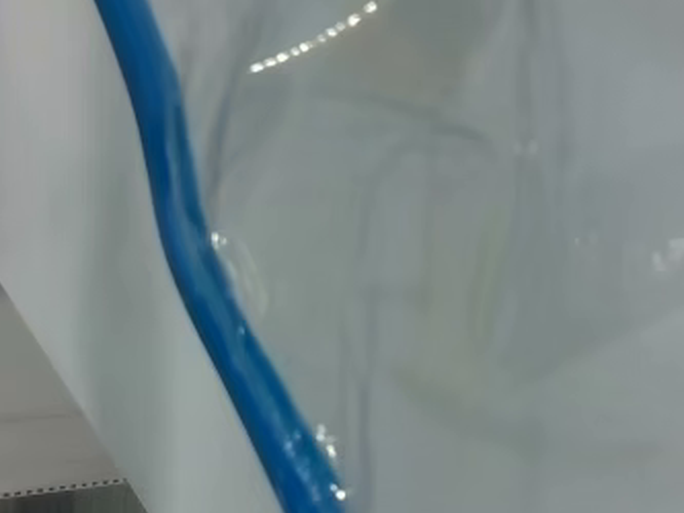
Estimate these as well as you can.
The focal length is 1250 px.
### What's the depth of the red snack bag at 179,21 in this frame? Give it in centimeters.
I can't answer that: there isn't a red snack bag in the photo.

